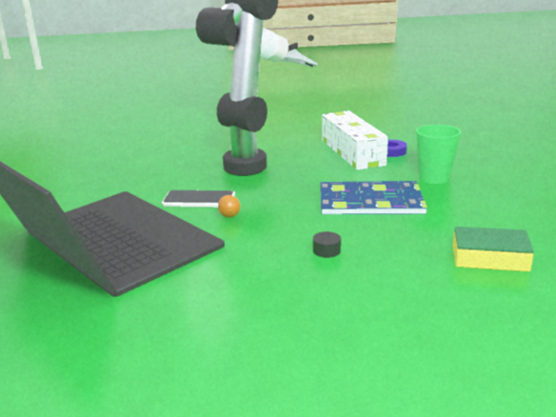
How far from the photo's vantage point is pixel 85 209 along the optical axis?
3.860 feet

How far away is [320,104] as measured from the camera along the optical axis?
6.020 feet

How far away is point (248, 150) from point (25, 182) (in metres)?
0.60

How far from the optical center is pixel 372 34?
2.60m

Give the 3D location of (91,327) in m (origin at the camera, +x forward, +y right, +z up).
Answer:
(0.844, -0.265, -0.169)

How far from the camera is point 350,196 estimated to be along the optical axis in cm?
119.4

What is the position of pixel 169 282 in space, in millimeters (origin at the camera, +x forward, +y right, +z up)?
(948, -171, -117)

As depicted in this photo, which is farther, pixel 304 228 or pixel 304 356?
pixel 304 228

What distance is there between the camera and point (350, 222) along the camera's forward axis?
1.12m

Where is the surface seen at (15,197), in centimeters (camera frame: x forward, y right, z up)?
(96.5, -43.0, 1.8)

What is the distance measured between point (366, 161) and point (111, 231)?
1.897ft

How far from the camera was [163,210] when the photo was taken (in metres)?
1.16

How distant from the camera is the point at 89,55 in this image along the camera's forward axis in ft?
8.97

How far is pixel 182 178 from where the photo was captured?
1.34m

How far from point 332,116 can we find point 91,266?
31.30 inches

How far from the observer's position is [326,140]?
59.38 inches

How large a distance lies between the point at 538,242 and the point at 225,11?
2.422 feet

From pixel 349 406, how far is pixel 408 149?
86.5 centimetres

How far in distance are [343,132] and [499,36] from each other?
5.209 ft
